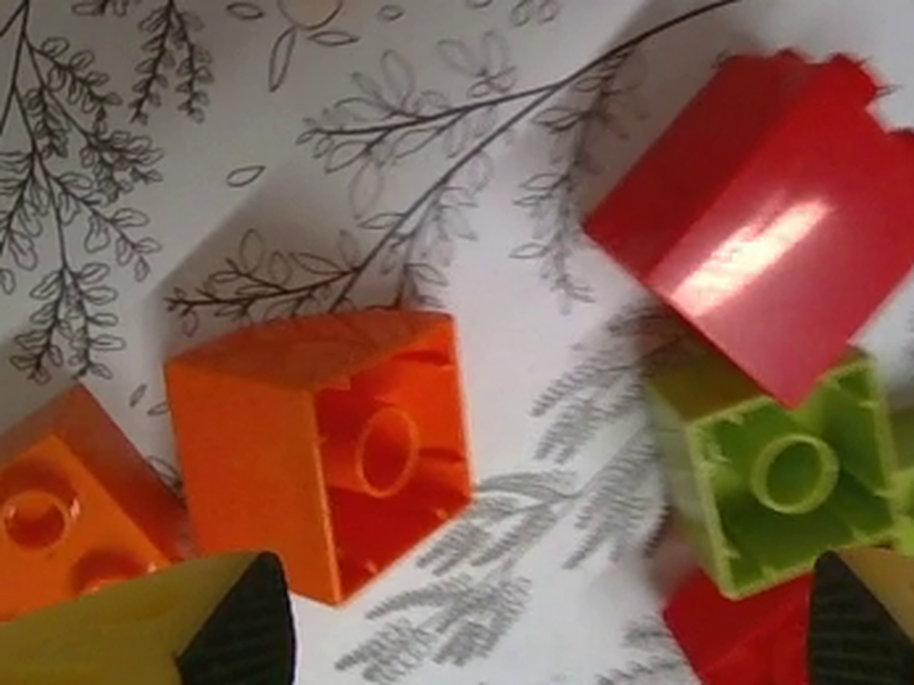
Hit the orange brick at pixel (56, 512) from its right side, as seen in the image: would it move toward the picture's middle?
[A] yes
[B] no
B
Excluding the object nearer the right edge of the view, which one remains, the orange brick at pixel (56, 512) or the light green lego at pixel (775, 486)?
[A] the orange brick
[B] the light green lego
A
